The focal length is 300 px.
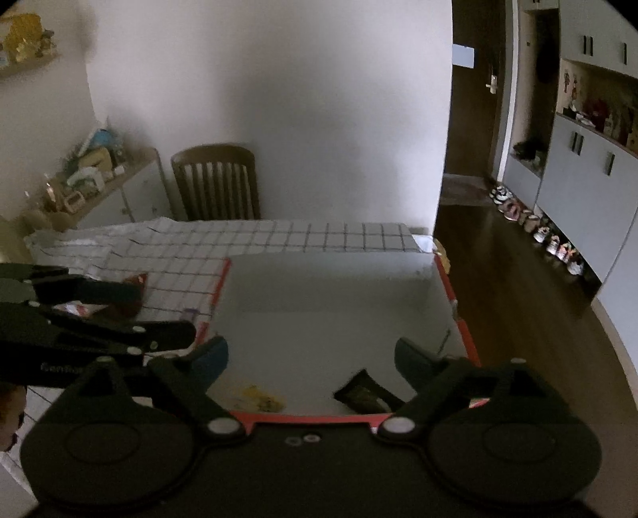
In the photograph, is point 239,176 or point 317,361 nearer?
point 317,361

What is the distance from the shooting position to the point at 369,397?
0.301m

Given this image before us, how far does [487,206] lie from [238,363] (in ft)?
8.336

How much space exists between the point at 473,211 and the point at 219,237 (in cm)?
219.7

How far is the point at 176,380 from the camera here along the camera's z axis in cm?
7.4

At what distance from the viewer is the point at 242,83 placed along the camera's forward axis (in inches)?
38.39

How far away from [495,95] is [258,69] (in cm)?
238.5

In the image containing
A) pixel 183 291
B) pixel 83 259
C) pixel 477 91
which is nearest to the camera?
pixel 183 291

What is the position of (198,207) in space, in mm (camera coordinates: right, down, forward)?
(-546, -305, 1323)

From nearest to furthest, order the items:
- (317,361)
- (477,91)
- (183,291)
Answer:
1. (317,361)
2. (183,291)
3. (477,91)

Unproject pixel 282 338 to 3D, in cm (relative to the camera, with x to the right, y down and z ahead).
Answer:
(-4.3, 9.2, 40.3)

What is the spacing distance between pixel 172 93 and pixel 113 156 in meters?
0.384

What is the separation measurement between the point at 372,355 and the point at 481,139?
113.29 inches

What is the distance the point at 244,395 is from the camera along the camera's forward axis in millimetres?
298

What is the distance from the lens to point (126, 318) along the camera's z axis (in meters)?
0.434

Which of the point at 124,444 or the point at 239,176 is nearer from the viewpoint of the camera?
the point at 124,444

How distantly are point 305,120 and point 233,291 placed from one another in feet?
3.007

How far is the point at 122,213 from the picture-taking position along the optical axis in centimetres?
98.1

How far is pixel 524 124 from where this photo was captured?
199.0cm

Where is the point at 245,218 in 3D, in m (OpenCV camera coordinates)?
(-0.295, -0.235, 1.267)

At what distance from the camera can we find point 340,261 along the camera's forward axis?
15.00 inches

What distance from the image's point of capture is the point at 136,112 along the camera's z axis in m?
1.045
